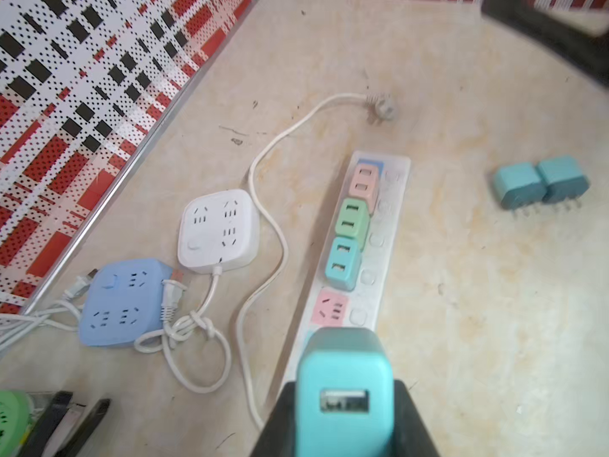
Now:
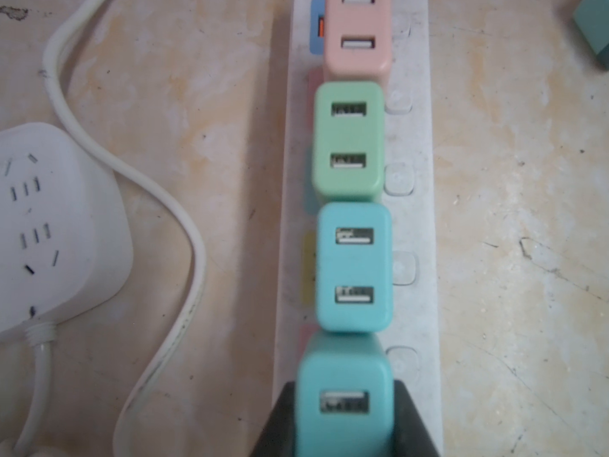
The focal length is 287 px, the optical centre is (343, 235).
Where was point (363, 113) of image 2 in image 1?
[357, 210]
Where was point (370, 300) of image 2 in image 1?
[343, 270]
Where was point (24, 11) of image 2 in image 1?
[241, 141]
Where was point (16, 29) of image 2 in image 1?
[235, 148]
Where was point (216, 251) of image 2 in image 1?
[292, 257]
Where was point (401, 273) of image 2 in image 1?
[367, 278]
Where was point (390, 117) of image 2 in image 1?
[378, 212]
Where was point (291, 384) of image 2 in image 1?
on the gripper
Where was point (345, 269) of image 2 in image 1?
[337, 258]
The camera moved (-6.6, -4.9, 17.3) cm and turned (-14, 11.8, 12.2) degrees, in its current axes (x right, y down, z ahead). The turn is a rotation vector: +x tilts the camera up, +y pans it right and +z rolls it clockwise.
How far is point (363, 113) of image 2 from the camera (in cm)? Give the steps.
Match in image 1: (357, 210)
Lens distortion: small, but non-square pixels can throw off triangulation
Depth ≈ 10.4 cm
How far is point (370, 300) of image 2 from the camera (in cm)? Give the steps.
Match in image 1: (343, 270)
Lens distortion: small
With the camera's turn undone = (343, 270) rotated by (14, -11.8, -12.2) degrees = (283, 205)
Disparity in y = 205 − 300 = -95 px
Pixels from centre = 205 − 235 = -30 px
Depth = (focal length × move down − pixels from centre × move ahead) ÷ disparity = (287 × (-4.9) − (-30) × 17.3) ÷ (-95) = (-1406.3 − (-519)) ÷ (-95) = -887.3 ÷ (-95) = 9.3 cm
